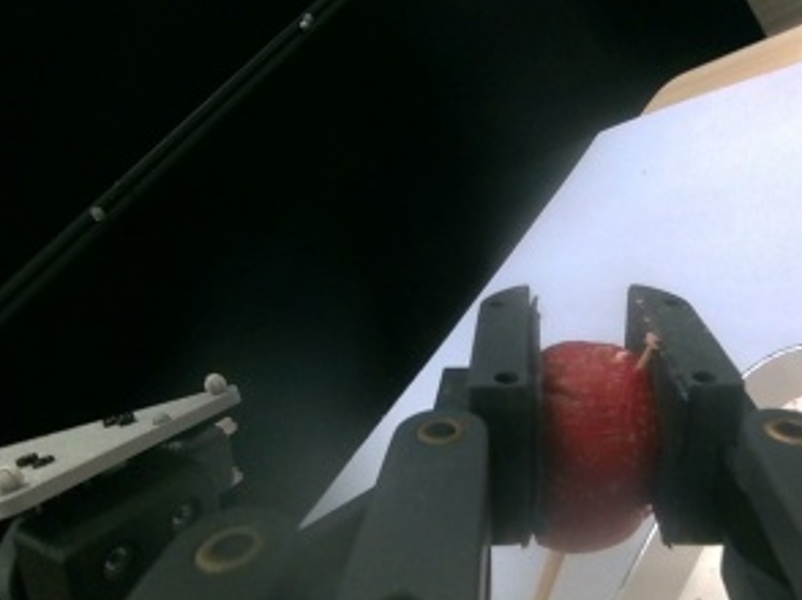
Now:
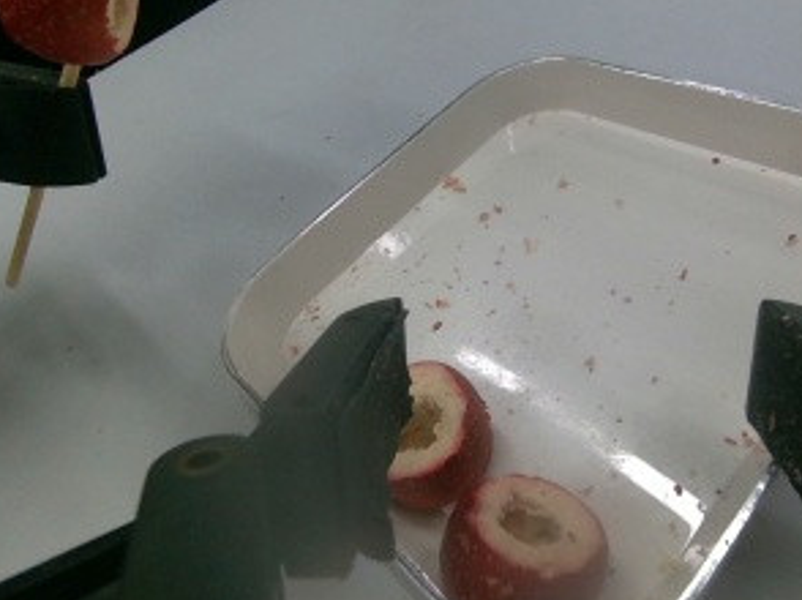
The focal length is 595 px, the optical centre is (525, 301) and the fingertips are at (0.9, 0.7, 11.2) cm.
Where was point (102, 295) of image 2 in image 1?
out of view
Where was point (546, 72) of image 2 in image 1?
[795, 360]
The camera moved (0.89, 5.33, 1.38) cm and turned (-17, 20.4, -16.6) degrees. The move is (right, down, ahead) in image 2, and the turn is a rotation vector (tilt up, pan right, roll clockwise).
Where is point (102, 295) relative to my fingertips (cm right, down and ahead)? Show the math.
Same point in image 1: out of view, so can't triangulate
Estimated depth ≈ 23.1 cm
Right of the camera ≈ -16.6 cm
Down from the camera ≈ -0.2 cm
From the fingertips = (right, down, depth) − fingertips = (-16.6, -0.2, 23.1) − (0.9, 0.7, 11.2) = (-17.5, -0.9, 11.9) cm
Is that point where the fingertips would close? no
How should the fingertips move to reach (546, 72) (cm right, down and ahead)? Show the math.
Same point in image 1: (795, 360)
Lens distortion: small
With the camera's turn undone = (795, 360) rotated by (17, -20.4, 16.6) degrees = (568, 225)
Shift in y = 225 − 72 = 153 px
Pixels from centre = 225 − 301 = -76 px
Depth = (focal length × move down − pixels from centre × move ahead) / shift = (595 × 5.33 − (-76) × 1.38) / 153 = (3171.35 − (-104.88)) / 153 = 3276.23 / 153 = 21.4 cm
Right of the camera = (x − centre x) × depth / focal length = (546 − 525) × 21.4 / 595 = 0.8 cm
Down from the camera = (y − centre y) × depth / focal length = (72 − 301) × 21.4 / 595 = -8.2 cm
From the fingertips = (right, down, depth) − fingertips = (0.8, -8.2, 21.4) − (0.9, 0.7, 11.2) = (-0.1, -8.9, 10.2) cm
Is that point where the fingertips would close? no
